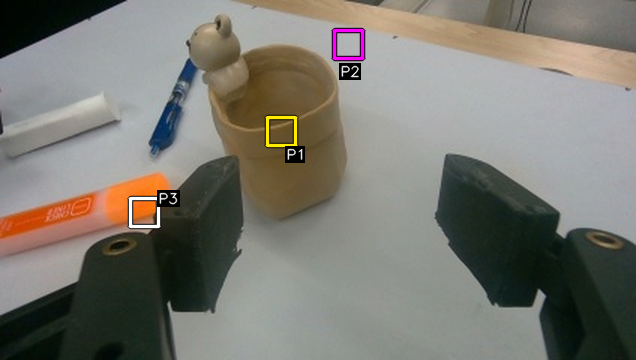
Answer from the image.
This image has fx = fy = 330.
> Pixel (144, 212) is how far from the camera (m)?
0.207 metres
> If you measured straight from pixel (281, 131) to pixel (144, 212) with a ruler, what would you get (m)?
0.118 metres
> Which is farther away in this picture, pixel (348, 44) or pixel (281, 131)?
pixel (348, 44)
